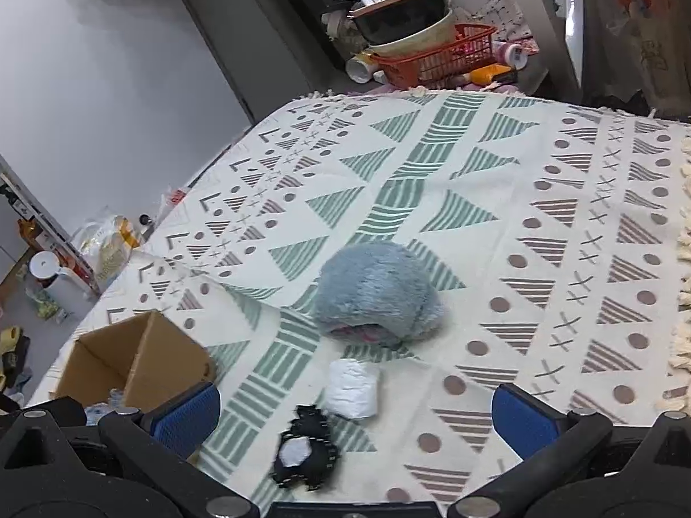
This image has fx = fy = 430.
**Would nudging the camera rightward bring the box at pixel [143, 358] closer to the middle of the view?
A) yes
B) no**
B)

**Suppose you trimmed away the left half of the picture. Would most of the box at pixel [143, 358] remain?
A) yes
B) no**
B)

